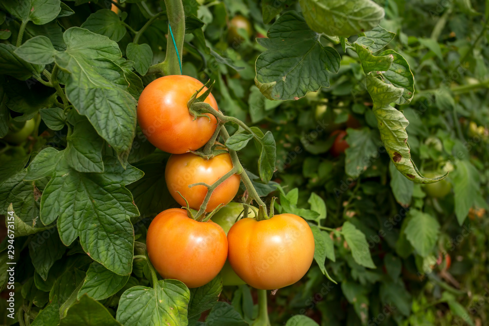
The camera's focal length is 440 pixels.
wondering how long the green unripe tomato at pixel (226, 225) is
85 mm

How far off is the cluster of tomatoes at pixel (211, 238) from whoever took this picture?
374 mm

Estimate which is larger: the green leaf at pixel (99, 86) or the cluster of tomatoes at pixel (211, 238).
The cluster of tomatoes

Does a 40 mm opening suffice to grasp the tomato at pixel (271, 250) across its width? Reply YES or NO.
NO

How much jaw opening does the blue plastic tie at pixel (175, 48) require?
2 mm

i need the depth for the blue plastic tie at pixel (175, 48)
422 mm

